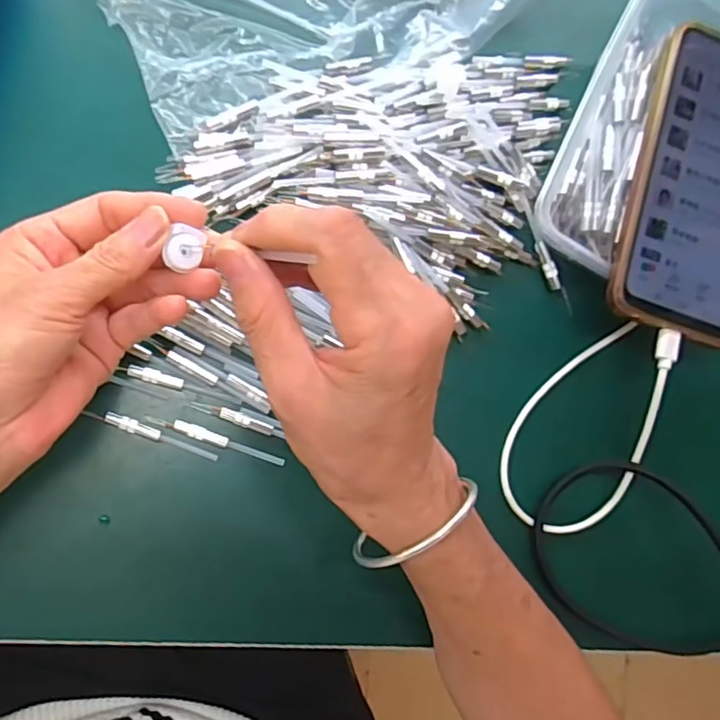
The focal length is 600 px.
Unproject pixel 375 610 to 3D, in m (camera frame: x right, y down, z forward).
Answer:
(0.007, 0.133, 0.307)

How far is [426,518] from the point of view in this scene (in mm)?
241

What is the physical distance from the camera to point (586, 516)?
34.8 centimetres

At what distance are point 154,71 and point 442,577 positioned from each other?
0.290 m

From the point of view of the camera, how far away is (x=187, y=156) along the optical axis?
31.6 centimetres

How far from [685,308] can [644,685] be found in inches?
46.22

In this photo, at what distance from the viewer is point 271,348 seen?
0.212 m

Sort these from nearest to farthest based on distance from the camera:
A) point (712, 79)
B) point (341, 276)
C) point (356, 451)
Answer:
point (341, 276), point (356, 451), point (712, 79)

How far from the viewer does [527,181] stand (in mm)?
364

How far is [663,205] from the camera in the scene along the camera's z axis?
34.4 centimetres

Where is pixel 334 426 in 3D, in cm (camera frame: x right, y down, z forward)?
(-1.0, 2.4, 20.9)

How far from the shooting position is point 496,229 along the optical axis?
0.347 metres

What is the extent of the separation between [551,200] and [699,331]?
10.6 centimetres

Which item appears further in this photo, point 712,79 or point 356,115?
point 712,79

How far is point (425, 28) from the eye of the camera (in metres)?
0.365

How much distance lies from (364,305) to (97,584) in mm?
209

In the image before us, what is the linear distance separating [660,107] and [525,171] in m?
0.073

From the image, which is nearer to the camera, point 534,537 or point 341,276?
point 341,276

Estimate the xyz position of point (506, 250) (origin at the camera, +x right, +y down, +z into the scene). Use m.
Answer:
(0.080, -0.059, 0.358)

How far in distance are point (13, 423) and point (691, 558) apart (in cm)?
38.5

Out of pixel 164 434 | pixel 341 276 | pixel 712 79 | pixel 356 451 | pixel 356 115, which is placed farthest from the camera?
pixel 712 79

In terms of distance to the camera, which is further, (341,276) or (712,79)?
(712,79)

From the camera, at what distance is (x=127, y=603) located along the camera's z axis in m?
0.286
